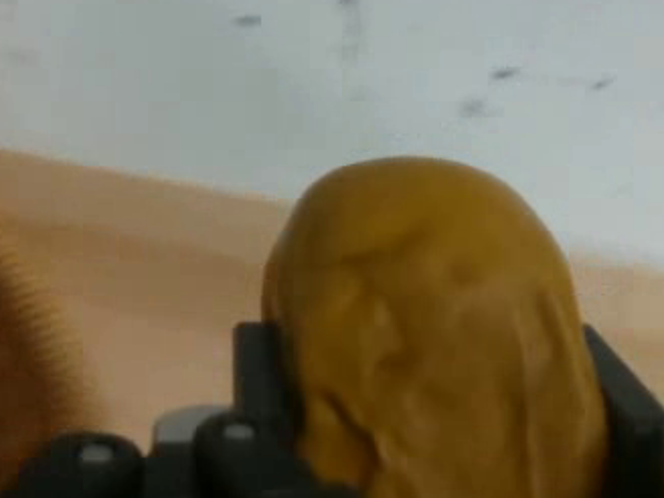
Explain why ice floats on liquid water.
Ice floats because it is less dense than liquid water.
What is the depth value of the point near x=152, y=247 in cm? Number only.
36.1
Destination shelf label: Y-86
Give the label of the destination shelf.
Y-86
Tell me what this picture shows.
A blurry close-up shows a wrinkled, mustard-brown rounded object between dark gripper parts, with a tan surface and a pale, dark-flecked area behind it.
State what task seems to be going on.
Gripping or handling a rounded object
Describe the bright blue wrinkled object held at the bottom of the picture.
The wrinkled object there is brownish yellow, not bright blue.
